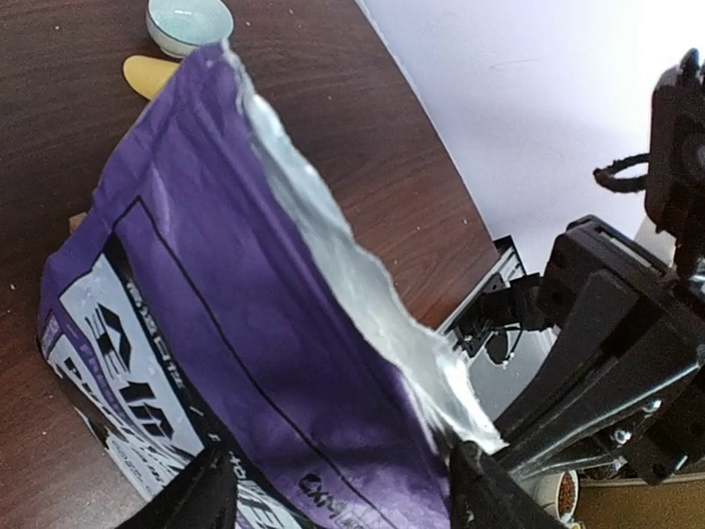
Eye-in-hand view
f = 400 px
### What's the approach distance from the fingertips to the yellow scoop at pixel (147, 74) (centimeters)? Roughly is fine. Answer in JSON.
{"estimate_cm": 36}

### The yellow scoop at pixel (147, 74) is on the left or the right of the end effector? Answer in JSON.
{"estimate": "left"}

